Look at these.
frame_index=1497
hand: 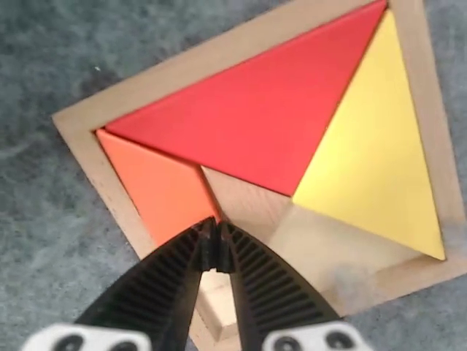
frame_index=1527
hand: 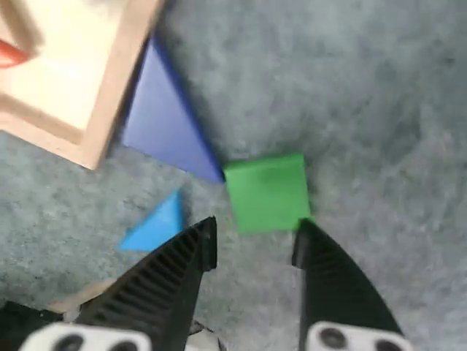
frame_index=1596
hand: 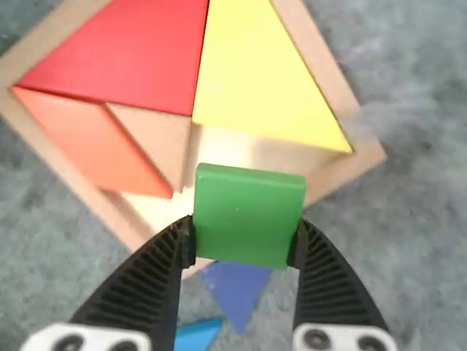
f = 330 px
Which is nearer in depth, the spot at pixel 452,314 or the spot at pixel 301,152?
the spot at pixel 301,152
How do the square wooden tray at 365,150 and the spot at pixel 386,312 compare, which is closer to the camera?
the square wooden tray at 365,150
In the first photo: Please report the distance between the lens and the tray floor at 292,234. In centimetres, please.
13.6cm
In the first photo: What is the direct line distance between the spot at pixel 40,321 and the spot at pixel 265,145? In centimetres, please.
12.8cm
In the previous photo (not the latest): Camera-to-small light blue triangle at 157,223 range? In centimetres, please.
16.1cm
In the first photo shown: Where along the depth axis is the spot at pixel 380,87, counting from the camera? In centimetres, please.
11.2cm
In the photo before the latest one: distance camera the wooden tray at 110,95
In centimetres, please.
13.2cm
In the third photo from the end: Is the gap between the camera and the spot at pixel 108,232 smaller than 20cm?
yes
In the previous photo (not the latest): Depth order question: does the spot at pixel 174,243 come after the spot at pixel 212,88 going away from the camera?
no
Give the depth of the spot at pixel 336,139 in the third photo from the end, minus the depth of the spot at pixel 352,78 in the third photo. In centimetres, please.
-2.3cm
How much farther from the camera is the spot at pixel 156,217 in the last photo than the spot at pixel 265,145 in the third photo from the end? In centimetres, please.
4.1cm
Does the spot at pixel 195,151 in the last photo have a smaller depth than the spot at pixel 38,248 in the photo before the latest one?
yes
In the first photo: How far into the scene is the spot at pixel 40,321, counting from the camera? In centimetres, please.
15.0cm
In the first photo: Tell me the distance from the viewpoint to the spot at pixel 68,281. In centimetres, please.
14.3cm
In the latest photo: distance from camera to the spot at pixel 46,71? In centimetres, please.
12.8cm
